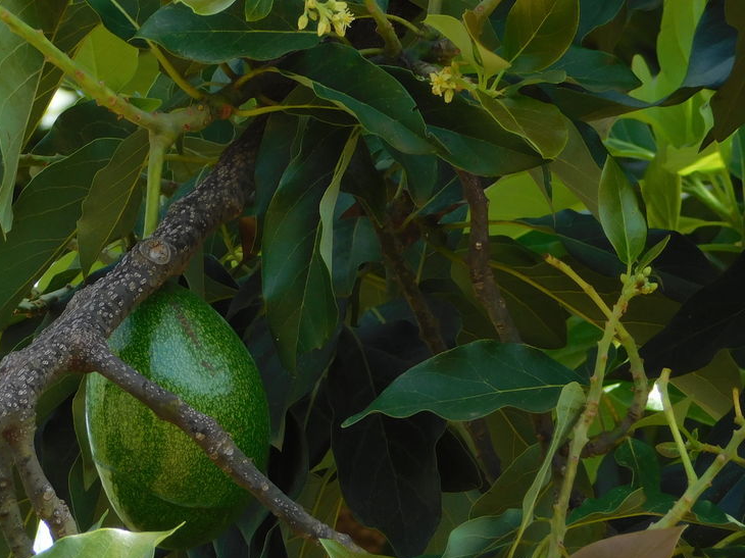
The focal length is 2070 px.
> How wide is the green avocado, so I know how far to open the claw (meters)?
0.093
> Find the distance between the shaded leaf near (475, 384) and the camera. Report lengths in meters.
1.034
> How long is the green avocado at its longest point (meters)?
0.134
